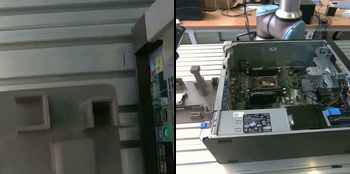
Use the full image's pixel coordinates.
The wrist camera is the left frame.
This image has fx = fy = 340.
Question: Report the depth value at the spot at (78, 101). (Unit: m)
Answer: About 0.377 m.

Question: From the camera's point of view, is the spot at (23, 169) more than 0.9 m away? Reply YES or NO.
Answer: NO.

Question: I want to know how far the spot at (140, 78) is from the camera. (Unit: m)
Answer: About 0.380 m.

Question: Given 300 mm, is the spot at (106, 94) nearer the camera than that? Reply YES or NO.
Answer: NO.

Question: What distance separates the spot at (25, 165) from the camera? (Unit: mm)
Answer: About 355 mm.

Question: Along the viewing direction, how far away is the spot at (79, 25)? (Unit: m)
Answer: About 0.400 m.

